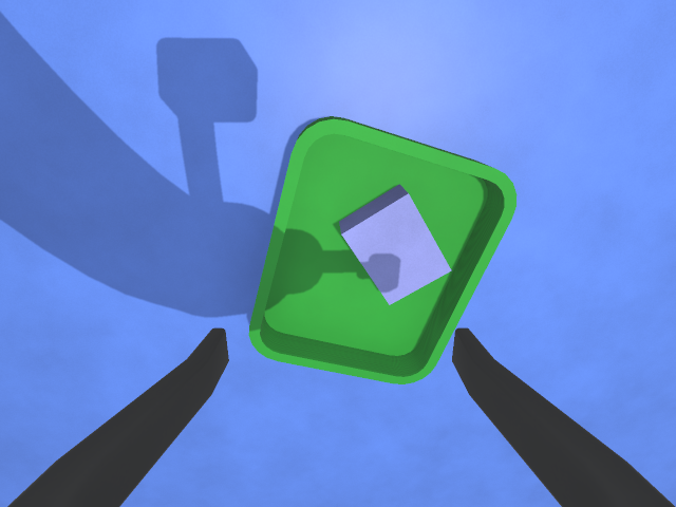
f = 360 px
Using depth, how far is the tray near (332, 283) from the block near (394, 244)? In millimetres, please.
54 mm

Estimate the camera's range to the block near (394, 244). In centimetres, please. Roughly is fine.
20 cm

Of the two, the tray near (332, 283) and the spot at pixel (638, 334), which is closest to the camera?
the tray near (332, 283)

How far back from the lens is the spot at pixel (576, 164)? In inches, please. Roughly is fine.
8 in

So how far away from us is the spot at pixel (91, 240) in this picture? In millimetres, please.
212 mm

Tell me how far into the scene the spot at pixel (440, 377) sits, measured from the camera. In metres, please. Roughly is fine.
0.27 m

